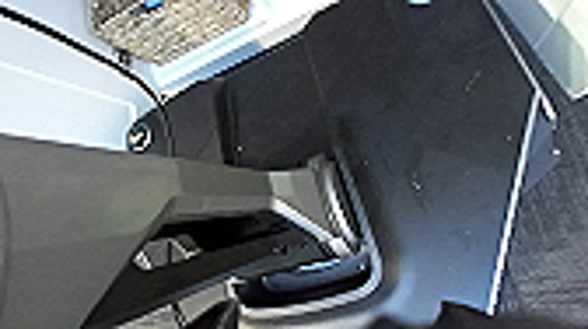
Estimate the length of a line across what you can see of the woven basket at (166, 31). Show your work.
True span ≈ 29.3 cm
Edge pixels: (96, 31), (229, 31)
Span in pixels = 229 − 96 = 133 px
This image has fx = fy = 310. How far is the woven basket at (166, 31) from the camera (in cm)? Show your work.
Distance = focal length × true span / span in pixels = 310 × 29.3 / 133 = 68.3 cm
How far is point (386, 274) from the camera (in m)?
0.364
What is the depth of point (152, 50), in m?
0.765
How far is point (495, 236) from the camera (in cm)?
32.5
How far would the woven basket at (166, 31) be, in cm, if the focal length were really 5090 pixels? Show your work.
Distance = focal length × true span / span in pixels = 5090 × 29.3 / 133 = 1121.3 cm
